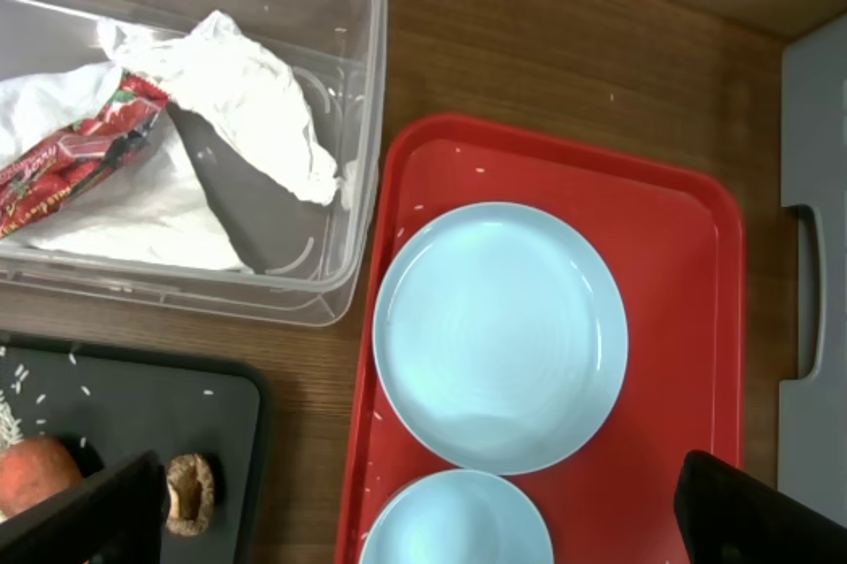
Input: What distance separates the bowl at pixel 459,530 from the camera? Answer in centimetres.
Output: ~34.2 centimetres
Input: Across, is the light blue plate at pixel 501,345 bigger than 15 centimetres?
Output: yes
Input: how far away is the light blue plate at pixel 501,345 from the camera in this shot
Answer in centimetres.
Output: ~37.3 centimetres
